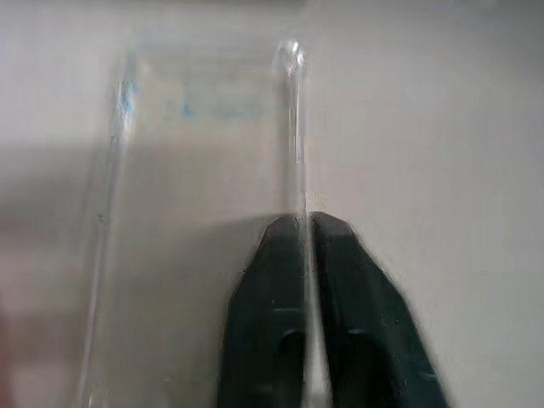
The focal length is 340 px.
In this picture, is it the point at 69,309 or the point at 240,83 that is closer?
the point at 69,309

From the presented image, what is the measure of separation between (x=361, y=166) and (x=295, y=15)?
0.212 feet

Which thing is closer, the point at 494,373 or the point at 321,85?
the point at 494,373

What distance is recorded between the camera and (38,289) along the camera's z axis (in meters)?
0.096

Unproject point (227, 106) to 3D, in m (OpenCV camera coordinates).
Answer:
(-0.015, -0.034, 0.116)

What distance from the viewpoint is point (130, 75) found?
11.7 cm

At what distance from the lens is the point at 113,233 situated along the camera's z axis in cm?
10.3

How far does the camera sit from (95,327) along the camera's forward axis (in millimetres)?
94

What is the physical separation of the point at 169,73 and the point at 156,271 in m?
0.069

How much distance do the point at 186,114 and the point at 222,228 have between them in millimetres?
42

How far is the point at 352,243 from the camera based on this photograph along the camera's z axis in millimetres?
75

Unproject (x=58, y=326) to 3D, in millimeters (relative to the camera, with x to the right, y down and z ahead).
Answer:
(-61, 35, 94)

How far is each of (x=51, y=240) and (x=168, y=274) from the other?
1.48 inches

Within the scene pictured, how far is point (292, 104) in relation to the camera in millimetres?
118

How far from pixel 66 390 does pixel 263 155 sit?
0.088m

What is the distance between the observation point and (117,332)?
94 mm

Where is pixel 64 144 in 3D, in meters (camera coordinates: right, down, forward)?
(-0.068, -0.020, 0.109)

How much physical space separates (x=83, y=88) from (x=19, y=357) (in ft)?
0.281

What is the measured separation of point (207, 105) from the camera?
11.6 centimetres

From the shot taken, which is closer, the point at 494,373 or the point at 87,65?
the point at 494,373

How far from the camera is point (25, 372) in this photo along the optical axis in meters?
0.090
